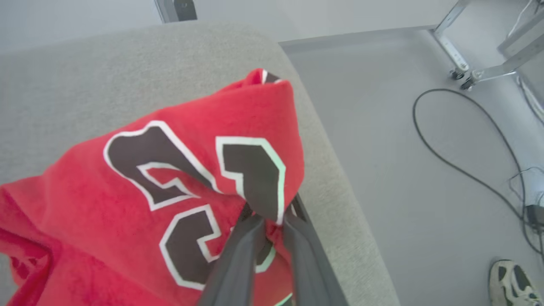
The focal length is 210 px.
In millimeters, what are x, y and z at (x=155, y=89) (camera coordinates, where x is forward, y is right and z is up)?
(239, -133, 92)

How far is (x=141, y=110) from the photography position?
0.225 metres

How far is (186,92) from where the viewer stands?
23.7 cm

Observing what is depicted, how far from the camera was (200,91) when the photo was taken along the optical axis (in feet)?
0.783

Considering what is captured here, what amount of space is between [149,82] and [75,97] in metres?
0.082

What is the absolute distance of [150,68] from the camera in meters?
0.253

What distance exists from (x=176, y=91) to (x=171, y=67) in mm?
40

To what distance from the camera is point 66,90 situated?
0.761ft

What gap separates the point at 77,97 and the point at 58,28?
0.293m

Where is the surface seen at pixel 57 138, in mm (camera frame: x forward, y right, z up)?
(202, -214, 31)

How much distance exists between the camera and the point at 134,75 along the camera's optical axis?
0.247m

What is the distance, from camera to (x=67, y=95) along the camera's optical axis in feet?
0.749

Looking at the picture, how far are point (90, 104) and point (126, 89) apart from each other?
40 mm

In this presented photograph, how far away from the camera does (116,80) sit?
0.243 metres

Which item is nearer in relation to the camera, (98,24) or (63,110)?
(63,110)
